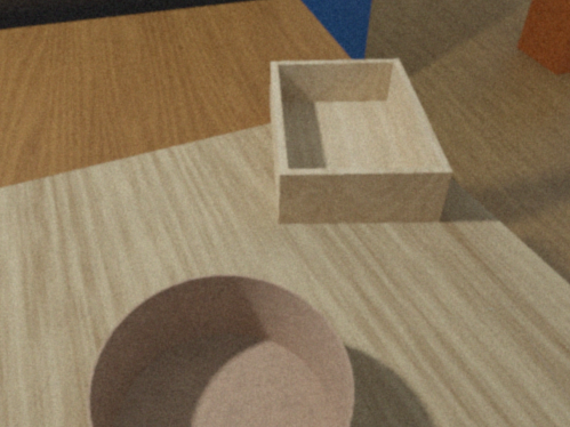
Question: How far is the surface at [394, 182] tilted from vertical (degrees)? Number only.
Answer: 0

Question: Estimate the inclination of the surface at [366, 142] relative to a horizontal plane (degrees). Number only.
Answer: 0

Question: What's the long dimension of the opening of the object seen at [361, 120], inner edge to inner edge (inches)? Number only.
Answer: 5.1

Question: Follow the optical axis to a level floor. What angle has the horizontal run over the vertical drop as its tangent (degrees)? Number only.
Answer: 47

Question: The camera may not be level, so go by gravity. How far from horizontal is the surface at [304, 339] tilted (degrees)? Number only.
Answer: 89

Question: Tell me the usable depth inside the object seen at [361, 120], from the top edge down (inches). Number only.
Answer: 1.3

